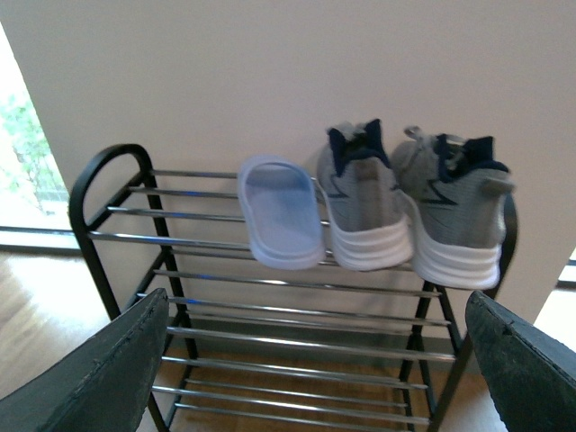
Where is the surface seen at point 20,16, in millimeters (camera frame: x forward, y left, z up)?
(517, 389, 296)

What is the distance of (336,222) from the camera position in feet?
1.219

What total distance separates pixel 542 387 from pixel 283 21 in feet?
1.691

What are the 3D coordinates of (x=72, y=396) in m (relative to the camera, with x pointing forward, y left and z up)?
(0.061, 0.037, -0.030)

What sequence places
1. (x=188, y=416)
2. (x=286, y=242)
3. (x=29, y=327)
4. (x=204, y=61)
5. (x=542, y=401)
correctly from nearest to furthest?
(x=542, y=401), (x=286, y=242), (x=204, y=61), (x=188, y=416), (x=29, y=327)

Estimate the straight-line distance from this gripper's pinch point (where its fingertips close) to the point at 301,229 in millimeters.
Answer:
320

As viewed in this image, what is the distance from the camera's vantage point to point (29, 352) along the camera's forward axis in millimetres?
931

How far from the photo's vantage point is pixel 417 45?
0.483 metres

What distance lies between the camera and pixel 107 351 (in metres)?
0.072

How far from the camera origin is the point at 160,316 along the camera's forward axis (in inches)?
3.62

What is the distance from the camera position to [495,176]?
0.306 meters

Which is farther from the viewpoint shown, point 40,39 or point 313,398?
point 313,398

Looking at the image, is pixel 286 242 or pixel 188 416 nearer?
pixel 286 242

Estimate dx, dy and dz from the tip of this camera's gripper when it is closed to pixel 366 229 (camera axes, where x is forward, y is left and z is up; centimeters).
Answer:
(25.1, -6.9, 1.3)

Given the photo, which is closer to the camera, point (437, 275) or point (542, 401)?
point (542, 401)

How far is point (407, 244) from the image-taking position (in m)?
0.361

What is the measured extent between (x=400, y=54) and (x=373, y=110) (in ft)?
0.267

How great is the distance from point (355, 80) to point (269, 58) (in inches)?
5.01

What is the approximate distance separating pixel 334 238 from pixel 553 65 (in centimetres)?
39.4

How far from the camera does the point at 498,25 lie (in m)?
0.463

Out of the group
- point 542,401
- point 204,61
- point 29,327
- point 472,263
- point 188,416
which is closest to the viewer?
point 542,401

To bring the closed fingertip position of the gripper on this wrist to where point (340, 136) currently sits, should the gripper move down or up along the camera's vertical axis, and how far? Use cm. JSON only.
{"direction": "up", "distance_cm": 11.2}

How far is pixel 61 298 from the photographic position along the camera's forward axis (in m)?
1.106

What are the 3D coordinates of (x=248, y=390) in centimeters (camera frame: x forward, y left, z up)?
(83.5, 9.2, -39.8)

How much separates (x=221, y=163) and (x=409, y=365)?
1.993 feet

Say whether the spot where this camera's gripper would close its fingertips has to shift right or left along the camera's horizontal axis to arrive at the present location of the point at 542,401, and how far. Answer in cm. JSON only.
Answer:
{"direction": "right", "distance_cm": 4.5}

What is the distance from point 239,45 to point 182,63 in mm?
91
